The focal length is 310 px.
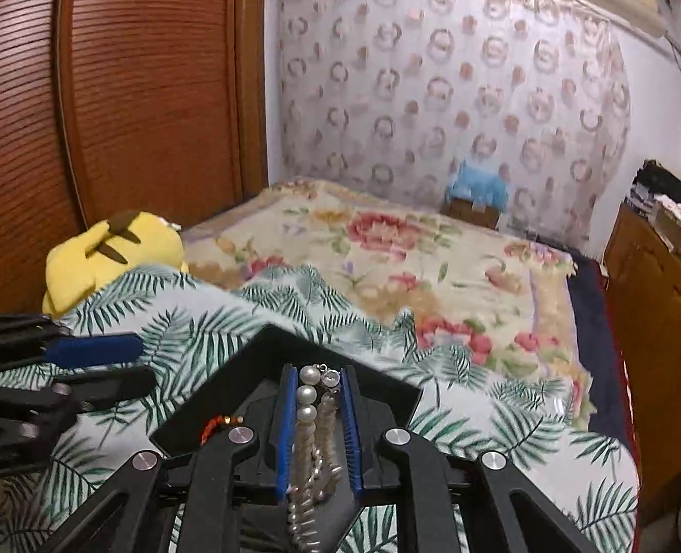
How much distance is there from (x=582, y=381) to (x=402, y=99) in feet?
5.734

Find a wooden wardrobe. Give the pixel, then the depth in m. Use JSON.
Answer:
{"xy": [90, 107], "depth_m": 0.563}

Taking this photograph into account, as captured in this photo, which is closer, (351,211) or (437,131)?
(351,211)

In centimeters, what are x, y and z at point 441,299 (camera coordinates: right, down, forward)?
(27.1, 5.8, 81.1)

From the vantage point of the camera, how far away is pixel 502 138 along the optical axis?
5.117 feet

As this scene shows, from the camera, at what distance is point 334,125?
1.934 m

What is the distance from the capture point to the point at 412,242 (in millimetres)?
1079

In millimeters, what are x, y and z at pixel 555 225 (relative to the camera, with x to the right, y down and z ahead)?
(1339, -336, 1603)

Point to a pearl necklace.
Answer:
(307,444)

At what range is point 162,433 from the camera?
0.152m

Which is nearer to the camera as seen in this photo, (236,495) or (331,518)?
(236,495)

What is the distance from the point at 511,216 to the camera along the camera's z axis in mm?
1735

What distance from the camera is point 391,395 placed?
19.6cm

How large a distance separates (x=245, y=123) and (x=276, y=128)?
0.940 metres

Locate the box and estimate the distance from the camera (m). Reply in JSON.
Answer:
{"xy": [268, 357], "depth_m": 0.239}

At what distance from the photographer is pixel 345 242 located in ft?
3.427

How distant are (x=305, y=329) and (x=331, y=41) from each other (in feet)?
6.724

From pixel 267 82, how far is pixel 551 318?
7.073 feet

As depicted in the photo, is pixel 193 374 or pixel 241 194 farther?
pixel 241 194

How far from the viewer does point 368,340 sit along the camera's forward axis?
0.655m

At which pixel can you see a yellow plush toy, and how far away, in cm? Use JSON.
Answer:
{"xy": [115, 255], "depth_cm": 56.6}
